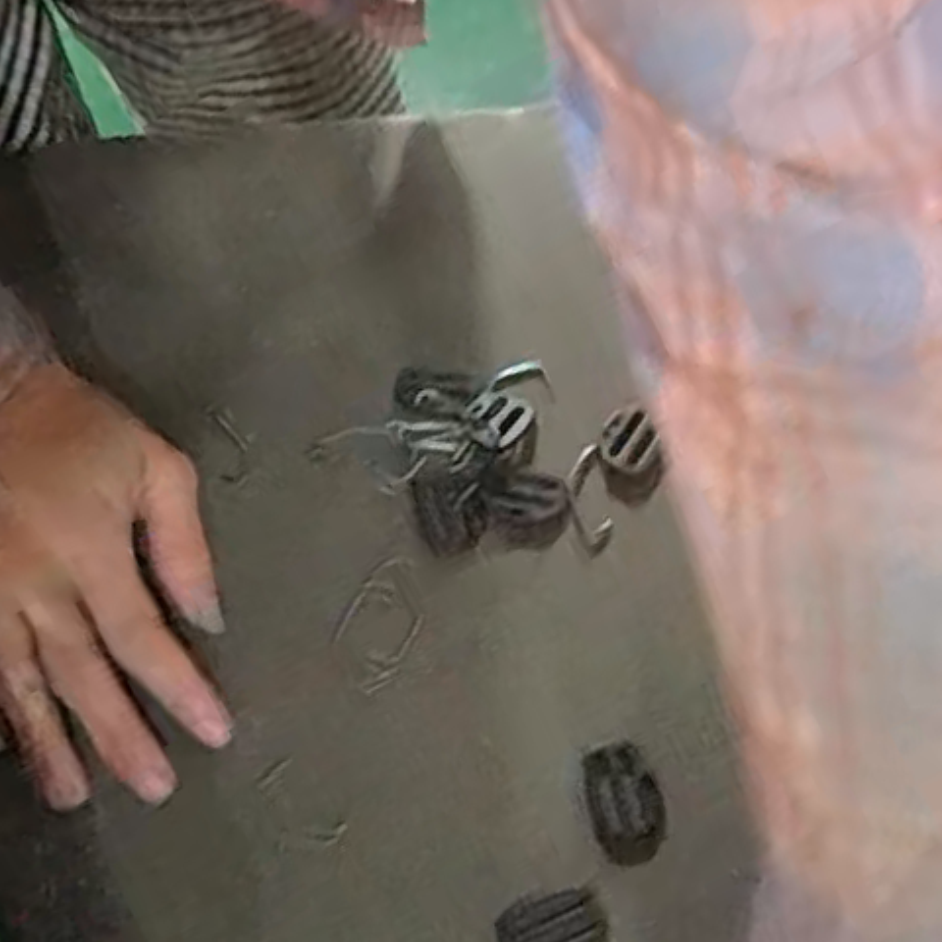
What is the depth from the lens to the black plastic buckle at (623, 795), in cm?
36.8
